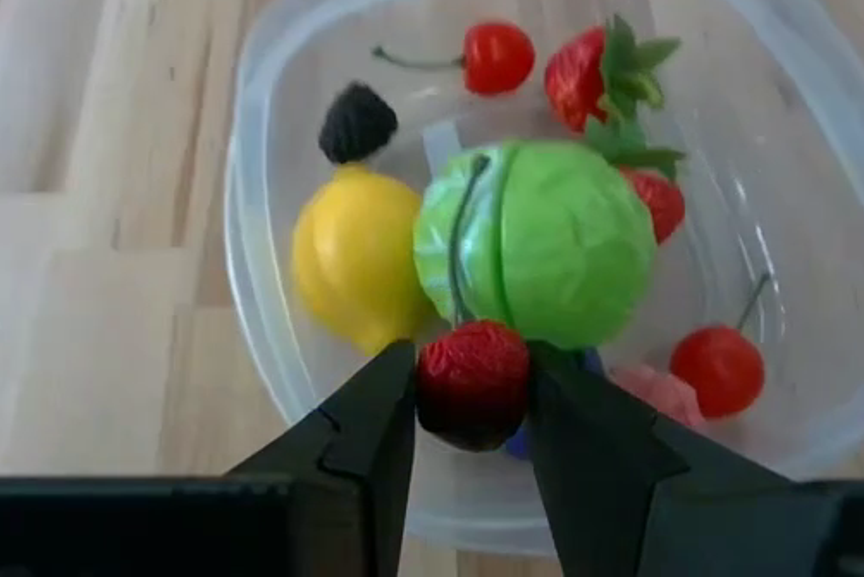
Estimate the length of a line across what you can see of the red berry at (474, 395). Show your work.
Physical size ~ 2.2 cm
Edge pixels: (474, 322), (474, 450)
Apparent size = 450 - 322 = 128 px
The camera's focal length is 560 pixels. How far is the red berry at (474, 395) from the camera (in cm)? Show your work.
Depth = focal length * physical size / apparent size = 560 * 2.2 / 128 = 9.6 cm
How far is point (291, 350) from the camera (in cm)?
18.0
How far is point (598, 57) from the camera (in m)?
0.168
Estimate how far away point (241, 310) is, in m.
0.184
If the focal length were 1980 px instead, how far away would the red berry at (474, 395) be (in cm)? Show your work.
Depth = focal length * physical size / apparent size = 1980 * 2.2 / 128 = 34.0 cm
